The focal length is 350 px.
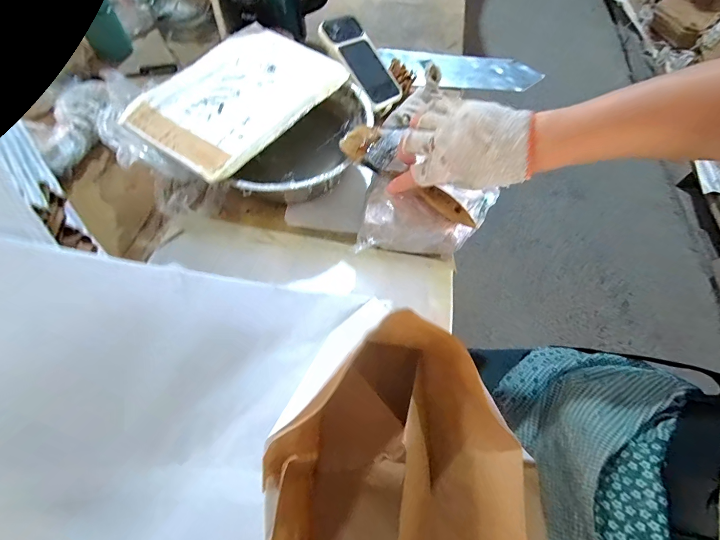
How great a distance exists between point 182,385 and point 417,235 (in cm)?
28.7

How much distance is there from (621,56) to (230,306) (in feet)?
7.56

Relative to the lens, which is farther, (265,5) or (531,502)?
(265,5)

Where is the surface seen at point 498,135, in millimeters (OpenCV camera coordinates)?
(127, -123, 316)

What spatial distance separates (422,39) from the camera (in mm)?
657

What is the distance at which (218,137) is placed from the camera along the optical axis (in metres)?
0.41

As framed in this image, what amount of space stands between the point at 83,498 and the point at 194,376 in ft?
0.41

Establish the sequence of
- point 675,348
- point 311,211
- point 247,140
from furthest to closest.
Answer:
point 675,348 > point 311,211 > point 247,140

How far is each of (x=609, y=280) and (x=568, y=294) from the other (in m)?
0.16

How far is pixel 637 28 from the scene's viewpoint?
1.71m

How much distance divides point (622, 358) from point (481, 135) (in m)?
0.33

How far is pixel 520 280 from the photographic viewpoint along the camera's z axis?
1.20 metres

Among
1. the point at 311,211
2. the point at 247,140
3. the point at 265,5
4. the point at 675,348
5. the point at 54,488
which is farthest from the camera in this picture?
the point at 675,348

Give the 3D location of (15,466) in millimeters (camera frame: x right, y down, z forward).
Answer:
(-276, 157, 276)

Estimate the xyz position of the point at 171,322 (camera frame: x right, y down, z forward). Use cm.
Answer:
(-17.9, 5.0, 32.8)

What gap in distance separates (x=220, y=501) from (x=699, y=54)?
7.137 ft

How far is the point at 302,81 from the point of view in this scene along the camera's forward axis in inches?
18.27

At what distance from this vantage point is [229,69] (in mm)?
466

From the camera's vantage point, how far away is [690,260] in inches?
48.15

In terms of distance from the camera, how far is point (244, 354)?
34.4 centimetres

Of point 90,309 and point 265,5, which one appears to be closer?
point 90,309

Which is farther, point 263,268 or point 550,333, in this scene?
point 550,333

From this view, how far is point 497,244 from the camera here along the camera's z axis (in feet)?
4.03
